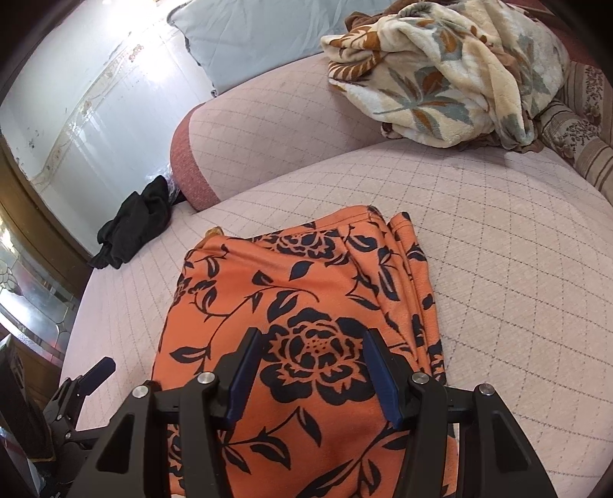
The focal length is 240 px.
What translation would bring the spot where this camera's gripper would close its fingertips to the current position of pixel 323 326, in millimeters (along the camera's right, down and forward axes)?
(8, -1, 17)

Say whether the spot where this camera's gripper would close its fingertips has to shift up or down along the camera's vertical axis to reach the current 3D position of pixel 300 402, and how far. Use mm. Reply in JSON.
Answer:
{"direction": "down", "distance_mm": 35}

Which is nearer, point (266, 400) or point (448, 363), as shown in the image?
point (266, 400)

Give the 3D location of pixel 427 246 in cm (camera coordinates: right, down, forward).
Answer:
(11.7, -2.3, 21.5)

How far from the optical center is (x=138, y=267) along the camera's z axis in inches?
16.61

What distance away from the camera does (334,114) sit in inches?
14.72

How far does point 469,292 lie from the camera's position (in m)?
0.170

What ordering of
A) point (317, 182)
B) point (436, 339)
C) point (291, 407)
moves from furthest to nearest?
point (317, 182)
point (436, 339)
point (291, 407)

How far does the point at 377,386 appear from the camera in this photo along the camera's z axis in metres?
0.090

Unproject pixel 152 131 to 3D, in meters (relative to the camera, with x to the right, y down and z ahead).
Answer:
(-0.538, -0.471, 0.571)

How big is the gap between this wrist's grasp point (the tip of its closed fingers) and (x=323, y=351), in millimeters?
16

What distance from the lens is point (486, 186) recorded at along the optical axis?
0.740 ft

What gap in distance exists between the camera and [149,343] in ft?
0.886

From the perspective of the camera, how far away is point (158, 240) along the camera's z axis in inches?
17.99

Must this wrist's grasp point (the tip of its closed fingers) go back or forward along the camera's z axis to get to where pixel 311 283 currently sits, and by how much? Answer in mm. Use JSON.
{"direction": "forward", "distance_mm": 49}

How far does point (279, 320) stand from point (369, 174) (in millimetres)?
260

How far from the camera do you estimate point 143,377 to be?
0.772 feet

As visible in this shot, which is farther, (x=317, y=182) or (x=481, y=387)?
(x=317, y=182)

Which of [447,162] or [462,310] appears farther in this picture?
[447,162]

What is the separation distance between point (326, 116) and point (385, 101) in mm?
129

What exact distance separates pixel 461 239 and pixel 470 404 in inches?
7.37

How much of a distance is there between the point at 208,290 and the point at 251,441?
13.1 centimetres

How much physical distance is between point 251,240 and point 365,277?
0.128 metres

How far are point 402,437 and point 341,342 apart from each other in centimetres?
6.8

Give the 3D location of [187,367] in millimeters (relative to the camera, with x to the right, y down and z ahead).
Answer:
(-87, 69, 142)

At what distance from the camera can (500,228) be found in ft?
0.618

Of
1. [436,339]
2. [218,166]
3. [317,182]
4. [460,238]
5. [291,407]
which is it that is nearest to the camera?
[291,407]
